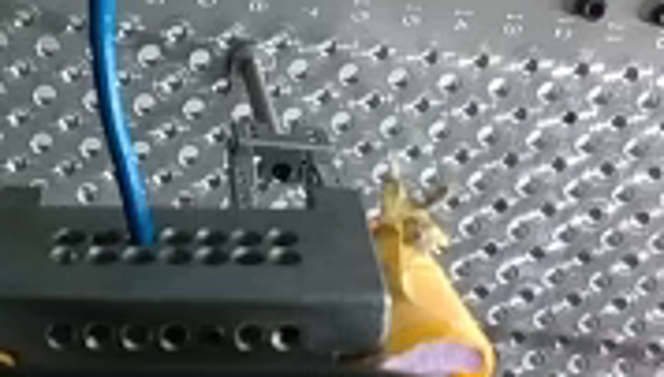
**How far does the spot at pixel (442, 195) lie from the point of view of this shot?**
About 45.4 cm.

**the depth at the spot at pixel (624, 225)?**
49.0 cm.

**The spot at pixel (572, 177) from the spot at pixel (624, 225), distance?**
Close to 3.3 cm.

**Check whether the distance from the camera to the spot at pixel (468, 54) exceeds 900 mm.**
No

